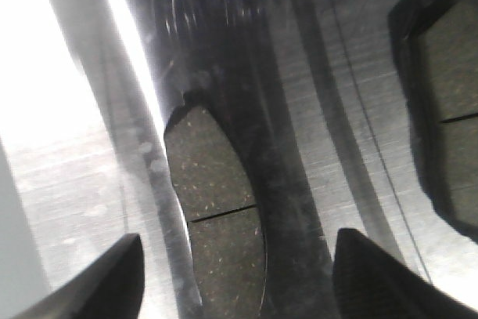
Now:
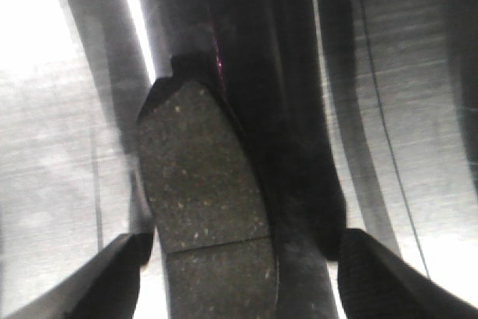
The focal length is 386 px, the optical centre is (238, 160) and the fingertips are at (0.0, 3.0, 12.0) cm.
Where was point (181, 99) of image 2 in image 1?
[191, 117]
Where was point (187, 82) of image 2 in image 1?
[194, 107]
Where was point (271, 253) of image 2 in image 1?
[257, 216]
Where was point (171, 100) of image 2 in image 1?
[185, 118]
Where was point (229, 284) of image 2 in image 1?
[231, 241]
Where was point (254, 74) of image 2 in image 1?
[237, 99]
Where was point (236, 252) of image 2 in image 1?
[234, 217]
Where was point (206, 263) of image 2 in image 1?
[214, 227]
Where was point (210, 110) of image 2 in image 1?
[210, 123]
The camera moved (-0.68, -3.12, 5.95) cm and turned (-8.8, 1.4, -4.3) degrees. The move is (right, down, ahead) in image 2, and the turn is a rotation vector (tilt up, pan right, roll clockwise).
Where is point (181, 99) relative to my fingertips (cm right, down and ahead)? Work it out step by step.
Match in image 1: (191, 117)
Lens distortion: small
With the camera's turn undone = (191, 117) rotated by (8.8, -1.4, 4.3) degrees = (186, 51)
Disparity in y = 51 - 99 = -48 px
Pixels from centre = 51 - 160 = -109 px
Depth = (focal length * move down - pixels from centre * move ahead) / disparity = (386 * (-3.12) - (-109) * 5.95) / (-48) = (-1204.32 - (-648.55)) / (-48) = -555.77 / (-48) = 11.6 cm
Right of the camera = (x - centre x) * depth / focal length = (181 - 238) * 11.6 / 386 = -1.7 cm
Down from the camera = (y - centre y) * depth / focal length = (99 - 160) * 11.6 / 386 = -1.8 cm
From the fingertips = (right, down, depth) - fingertips = (-1.7, -1.8, 11.6) - (0.0, 3.0, 12.0) = (-1.7, -4.8, -0.4) cm
If I closed now, would that point be between the fingertips? no
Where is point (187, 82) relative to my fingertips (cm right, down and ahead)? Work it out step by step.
Match in image 1: (194, 107)
Lens distortion: small
With the camera's turn undone = (194, 107) rotated by (8.8, -1.4, 4.3) degrees = (189, 41)
Disparity in y = 41 - 82 = -41 px
Pixels from centre = 41 - 160 = -119 px
Depth = (focal length * move down - pixels from centre * move ahead) / disparity = (386 * (-3.12) - (-119) * 5.95) / (-41) = (-1204.32 - (-708.05)) / (-41) = -496.27 / (-41) = 12.1 cm
Right of the camera = (x - centre x) * depth / focal length = (187 - 238) * 12.1 / 386 = -1.6 cm
Down from the camera = (y - centre y) * depth / focal length = (82 - 160) * 12.1 / 386 = -2.4 cm
From the fingertips = (right, down, depth) - fingertips = (-1.6, -2.4, 12.1) - (0.0, 3.0, 12.0) = (-1.6, -5.4, 0.1) cm
If I closed now, would that point be between the fingertips? no
